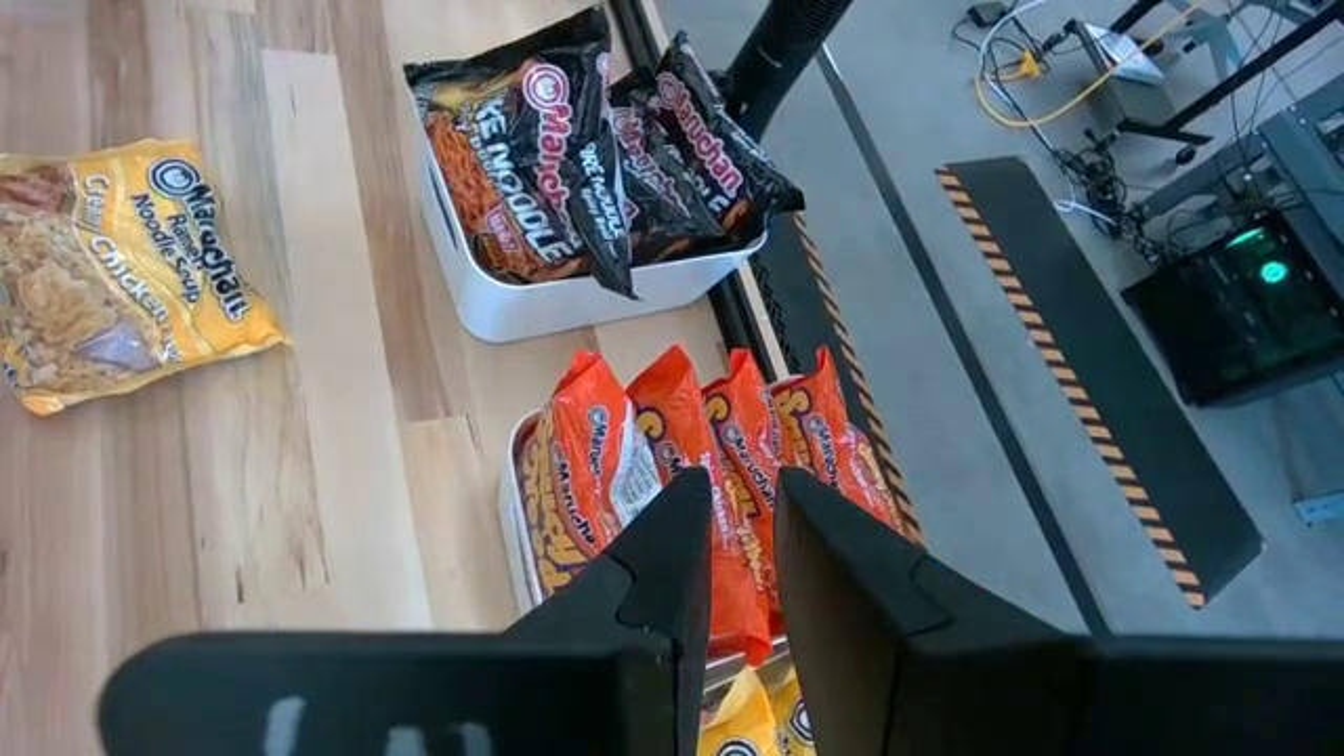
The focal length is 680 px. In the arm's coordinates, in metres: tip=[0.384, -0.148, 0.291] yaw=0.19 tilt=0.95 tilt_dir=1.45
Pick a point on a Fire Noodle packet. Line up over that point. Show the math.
Fire Noodle packet: at (511, 103)
Where the gripper would land: (475, 685)
Gap right in the picture ~ -0.042 m (as if seen from straight overhead; perspective puts the point's pixel right of the landing spot)
Gap up in the picture ~ 0.276 m
Picture right, in the arm's axes = (cos(yaw), sin(yaw)) = (cos(0.19), sin(0.19)) = (0.982, 0.189)
Picture up, in the arm's axes = (-sin(yaw), cos(yaw)) = (-0.189, 0.982)
Move = gap right * picture right + gap up * picture up = -0.042 * (0.982, 0.189) + 0.276 * (-0.189, 0.982) = (-0.093, 0.263) m
New position = tip + move = (0.384, -0.148) + (-0.093, 0.263) = (0.291, 0.115) m
Distance to move = sqrt((-0.093)**2 + 0.263**2) = 0.279 m
Lined up before moving (within 0.02 m)? 0.279 >= 0.02, so no
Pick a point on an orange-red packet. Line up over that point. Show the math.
Orange-red packet: at (591, 484)
Where the gripper would land: (475, 685)
Gap right in the picture ~ 0.014 m
Gap up in the picture ~ 0.059 m
Picture right, in the arm's axes = (cos(yaw), sin(yaw)) = (cos(0.19), sin(0.19)) = (0.982, 0.189)
Picture up, in the arm's axes = (-sin(yaw), cos(yaw)) = (-0.189, 0.982)
Move = gap right * picture right + gap up * picture up = 0.014 * (0.982, 0.189) + 0.059 * (-0.189, 0.982) = (0.003, 0.061) m
New position = tip + move = (0.384, -0.148) + (0.003, 0.061) = (0.387, -0.087) m
Distance to move = sqrt(0.003**2 + 0.061**2) = 0.061 m
Lined up before moving (within 0.02 m)? 0.061 >= 0.02, so no
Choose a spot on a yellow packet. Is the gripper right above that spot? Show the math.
Yellow packet: at (133, 305)
Where the gripper would land: (475, 685)
Gap right in the picture ~ -0.191 m
Gap up in the picture ~ 0.153 m
Picture right, in the arm's axes = (cos(yaw), sin(yaw)) = (cos(0.19), sin(0.19)) = (0.982, 0.189)
Picture up, in the arm's axes = (-sin(yaw), cos(yaw)) = (-0.189, 0.982)
Move = gap right * picture right + gap up * picture up = -0.191 * (0.982, 0.189) + 0.153 * (-0.189, 0.982) = (-0.216, 0.114) m
New position = tip + move = (0.384, -0.148) + (-0.216, 0.114) = (0.168, -0.034) m
Distance to move = sqrt((-0.216)**2 + 0.114**2) = 0.244 m
Lined up (within 0.02 m)? 0.244 >= 0.02, so no
